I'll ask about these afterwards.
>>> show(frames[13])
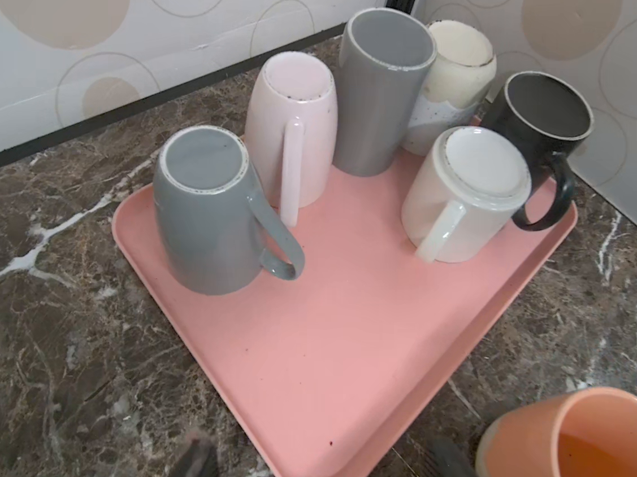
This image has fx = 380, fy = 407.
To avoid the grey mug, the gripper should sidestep right.
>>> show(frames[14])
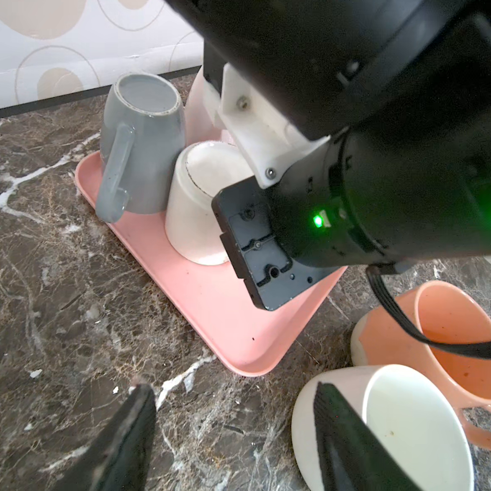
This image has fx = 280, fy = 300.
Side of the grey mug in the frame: left.
